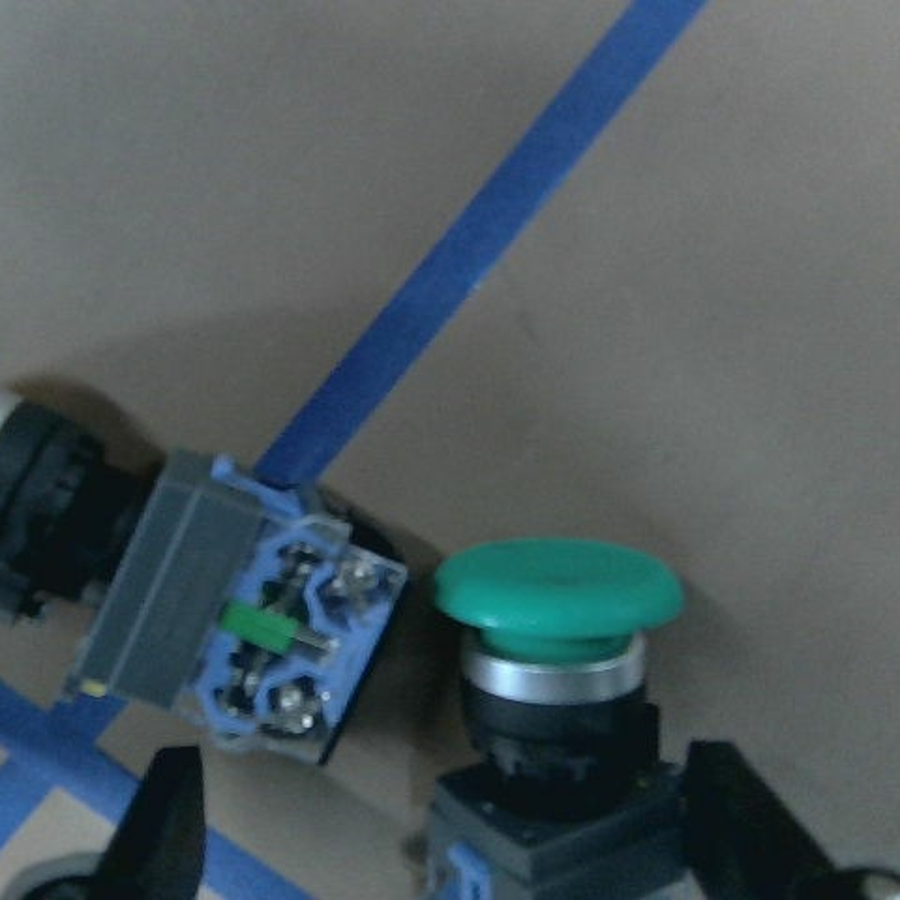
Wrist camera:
Q: To get my fingers lined up with the yellow-capped button at (59, 535), which way and how far do I move sideways?
(A) 6 cm left (B) 6 cm right
A: (A) 6 cm left
Q: Tell me the distance from the viewpoint to the yellow-capped button at (59, 535).
(A) 21 cm (B) 12 cm
A: (B) 12 cm
Q: The gripper must shift which way to line up with the green-capped button at (557, 645), left or right?
(A) right (B) left
A: (A) right
Q: In the camera on the hand, the green-capped button at (557, 645) is how much up or down from the gripper center line?
(A) 3 cm up (B) 3 cm down
A: (A) 3 cm up
Q: What's the camera depth reading for the green-capped button at (557, 645)?
(A) 25 cm (B) 13 cm
A: (B) 13 cm
